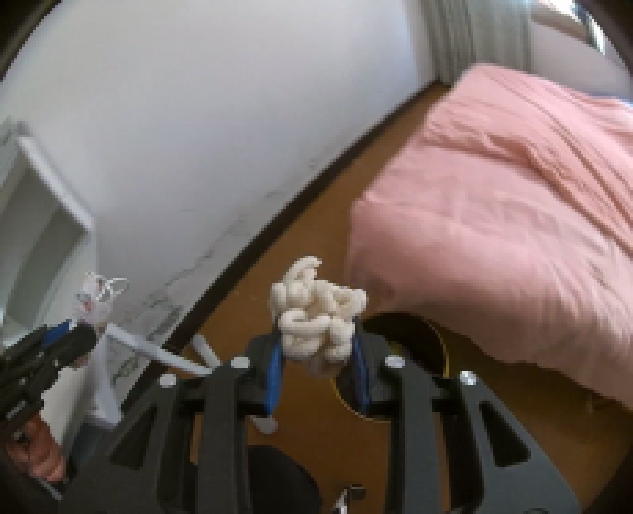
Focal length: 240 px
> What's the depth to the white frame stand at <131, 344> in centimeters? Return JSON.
{"estimate_cm": 43.0}
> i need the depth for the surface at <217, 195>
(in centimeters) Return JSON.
{"estimate_cm": 82.9}
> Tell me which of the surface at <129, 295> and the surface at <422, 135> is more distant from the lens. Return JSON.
{"estimate": "surface at <129, 295>"}
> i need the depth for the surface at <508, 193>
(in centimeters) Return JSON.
{"estimate_cm": 38.8}
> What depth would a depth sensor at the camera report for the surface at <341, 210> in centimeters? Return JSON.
{"estimate_cm": 112.8}
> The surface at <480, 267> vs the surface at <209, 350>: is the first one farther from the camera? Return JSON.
{"estimate": false}
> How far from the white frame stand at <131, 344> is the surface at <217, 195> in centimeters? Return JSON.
{"estimate_cm": 60.2}
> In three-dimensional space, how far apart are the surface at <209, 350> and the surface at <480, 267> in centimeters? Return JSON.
{"estimate_cm": 94.9}
